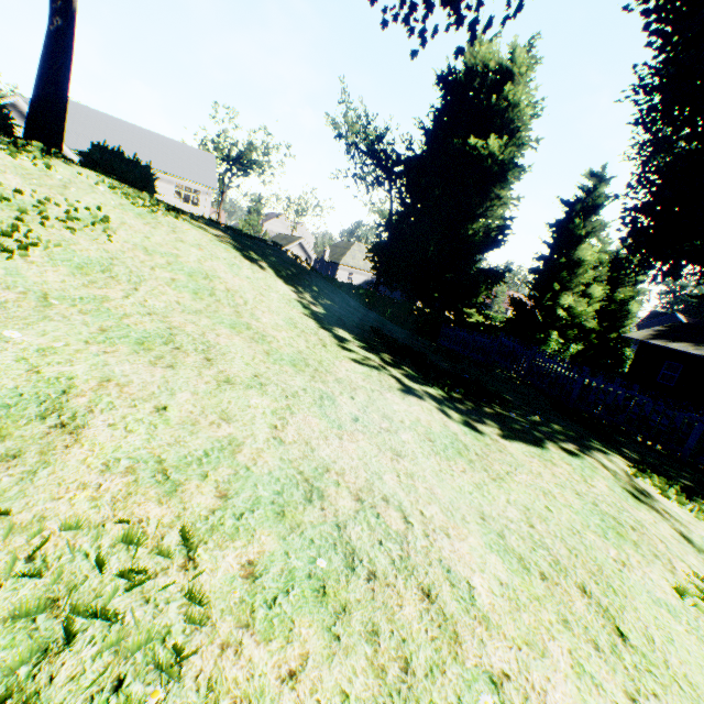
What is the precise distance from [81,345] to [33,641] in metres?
2.11

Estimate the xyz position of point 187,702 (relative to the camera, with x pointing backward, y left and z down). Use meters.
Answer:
(-1.08, 0.50, 1.07)

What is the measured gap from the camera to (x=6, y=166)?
490cm

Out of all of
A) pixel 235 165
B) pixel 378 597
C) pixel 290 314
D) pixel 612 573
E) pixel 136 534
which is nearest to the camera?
pixel 136 534

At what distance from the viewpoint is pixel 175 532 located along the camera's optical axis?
1.58 metres

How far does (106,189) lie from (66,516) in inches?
271

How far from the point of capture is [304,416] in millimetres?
2906

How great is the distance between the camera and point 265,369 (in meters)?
3.45

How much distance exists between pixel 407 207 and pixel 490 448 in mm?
31918

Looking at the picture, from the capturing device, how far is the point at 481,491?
292 cm

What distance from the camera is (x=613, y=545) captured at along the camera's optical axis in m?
2.80

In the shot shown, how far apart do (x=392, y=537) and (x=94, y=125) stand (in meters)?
50.2

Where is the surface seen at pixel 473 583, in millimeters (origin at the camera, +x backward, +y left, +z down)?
(-1906, -658, 1254)

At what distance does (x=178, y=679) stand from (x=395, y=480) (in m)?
1.69

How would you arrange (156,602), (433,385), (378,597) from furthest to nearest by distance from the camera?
(433,385)
(378,597)
(156,602)

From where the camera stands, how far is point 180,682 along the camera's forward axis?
1.12m

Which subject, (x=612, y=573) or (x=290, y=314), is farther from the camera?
(x=290, y=314)

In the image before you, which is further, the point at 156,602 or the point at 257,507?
the point at 257,507

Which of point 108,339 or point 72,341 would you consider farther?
point 108,339

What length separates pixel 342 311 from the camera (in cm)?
805

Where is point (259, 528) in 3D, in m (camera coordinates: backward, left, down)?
(-1.76, 0.47, 0.88)

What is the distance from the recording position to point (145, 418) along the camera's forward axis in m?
2.17

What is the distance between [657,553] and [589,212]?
34.5 m
